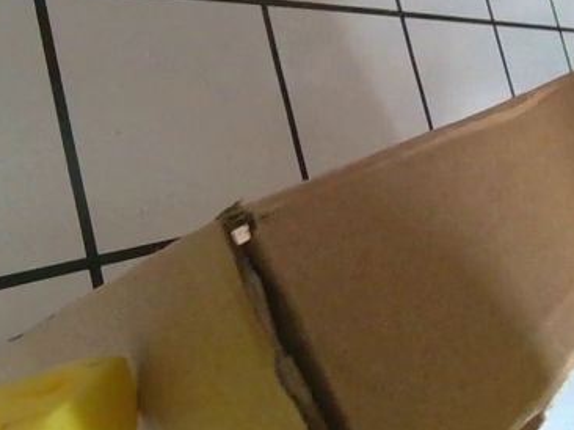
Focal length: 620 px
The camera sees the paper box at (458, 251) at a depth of 85 millimetres.
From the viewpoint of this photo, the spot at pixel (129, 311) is 95 millimetres away.
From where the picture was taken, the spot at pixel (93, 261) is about 219 millimetres away.
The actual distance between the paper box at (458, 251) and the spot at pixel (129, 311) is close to 48 millimetres.
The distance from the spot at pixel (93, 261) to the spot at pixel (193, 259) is 154 millimetres.
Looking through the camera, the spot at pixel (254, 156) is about 266 millimetres away.
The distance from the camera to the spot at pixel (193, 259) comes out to 75 millimetres.
